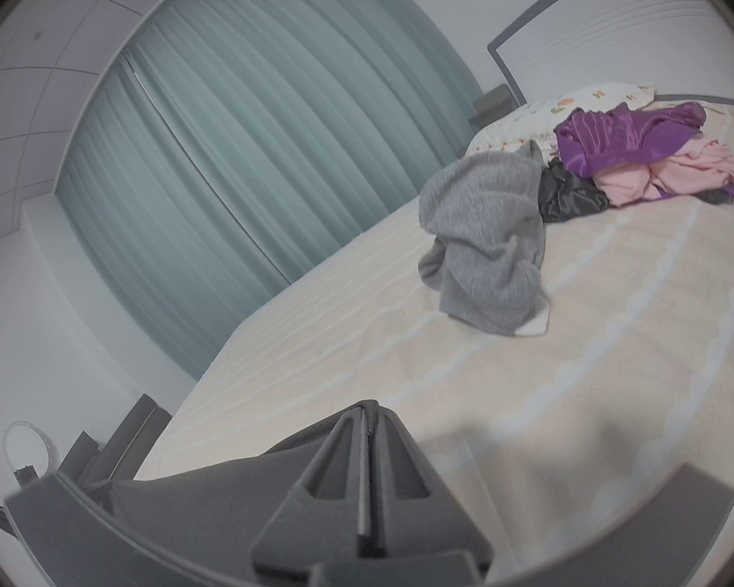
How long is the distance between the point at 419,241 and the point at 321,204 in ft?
3.178

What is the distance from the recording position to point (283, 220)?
1.308 metres

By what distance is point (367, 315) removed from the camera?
36.8cm

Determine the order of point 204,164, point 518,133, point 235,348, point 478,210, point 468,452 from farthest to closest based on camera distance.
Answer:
point 204,164 > point 235,348 > point 518,133 > point 478,210 > point 468,452

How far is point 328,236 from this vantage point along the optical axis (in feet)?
4.461

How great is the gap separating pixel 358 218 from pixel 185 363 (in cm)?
223.1

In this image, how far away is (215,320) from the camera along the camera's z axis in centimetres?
163.2

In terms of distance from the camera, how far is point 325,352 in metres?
0.356

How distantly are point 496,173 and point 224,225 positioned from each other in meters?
1.560

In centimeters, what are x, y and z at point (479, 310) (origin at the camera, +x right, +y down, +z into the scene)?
(9.7, 1.5, 18.4)

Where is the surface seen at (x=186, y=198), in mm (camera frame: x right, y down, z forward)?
(-1205, -640, 1202)

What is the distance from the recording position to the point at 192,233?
4.308 ft

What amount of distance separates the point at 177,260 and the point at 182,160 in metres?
0.728

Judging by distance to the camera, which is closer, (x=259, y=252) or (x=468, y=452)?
(x=468, y=452)

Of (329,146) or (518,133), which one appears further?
(329,146)

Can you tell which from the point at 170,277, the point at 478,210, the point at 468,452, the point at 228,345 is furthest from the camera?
the point at 170,277

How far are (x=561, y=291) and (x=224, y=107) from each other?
1.705 metres

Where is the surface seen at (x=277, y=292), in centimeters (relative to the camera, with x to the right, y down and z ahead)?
(-61.7, -0.8, 150.9)

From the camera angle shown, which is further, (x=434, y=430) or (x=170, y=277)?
(x=170, y=277)

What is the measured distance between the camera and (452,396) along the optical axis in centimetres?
16.7

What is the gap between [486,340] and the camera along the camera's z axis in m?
0.188

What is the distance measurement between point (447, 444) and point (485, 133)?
3.441 ft

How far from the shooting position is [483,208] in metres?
0.195
